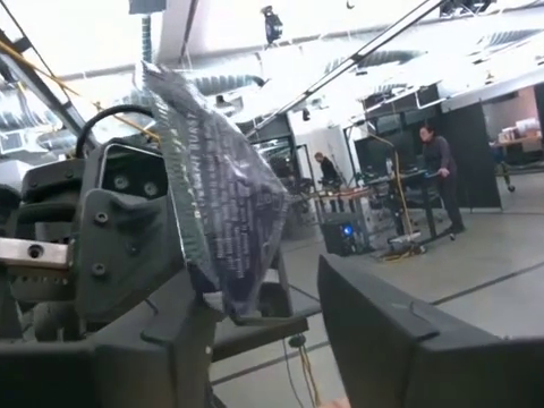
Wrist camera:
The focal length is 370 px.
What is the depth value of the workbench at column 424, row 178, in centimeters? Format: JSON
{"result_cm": 520.4}
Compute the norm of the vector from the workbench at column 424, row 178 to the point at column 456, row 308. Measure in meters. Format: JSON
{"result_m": 2.534}
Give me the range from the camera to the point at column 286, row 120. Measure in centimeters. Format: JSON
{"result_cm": 556.5}
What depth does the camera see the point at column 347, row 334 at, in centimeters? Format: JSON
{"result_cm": 8.7}
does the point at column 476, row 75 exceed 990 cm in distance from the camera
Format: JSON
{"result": false}
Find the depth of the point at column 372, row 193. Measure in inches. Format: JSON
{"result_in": 207.9}
